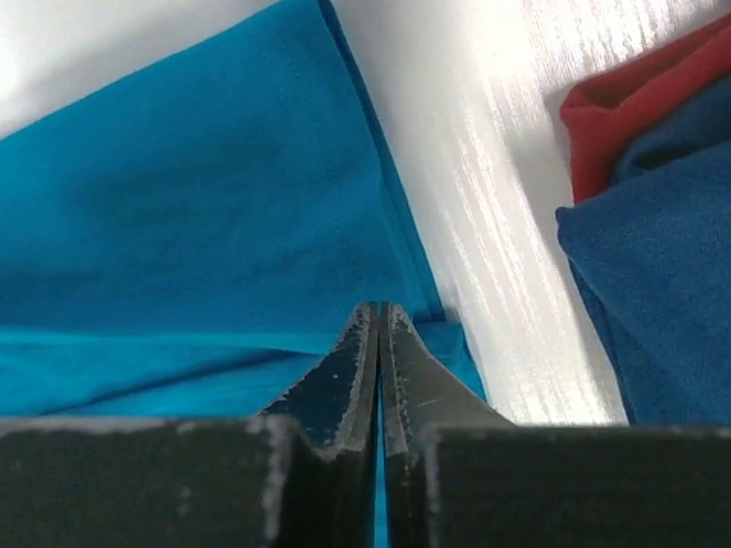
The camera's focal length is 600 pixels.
### I'm checking: the spot at pixel x=623, y=206 further than 50 mm from the camera?
Yes

### The spot at pixel x=606, y=274 vs the spot at pixel x=507, y=218, which is nearer the lens?
The spot at pixel x=606, y=274

### From where the camera sits, does the spot at pixel x=517, y=194 lie nearer than the spot at pixel x=681, y=338?
No

### Is the spot at pixel x=513, y=163 more than 300 mm from where the picture was taken?
No

### Given 100 mm, is the spot at pixel x=372, y=181 nearer the camera than that?
No

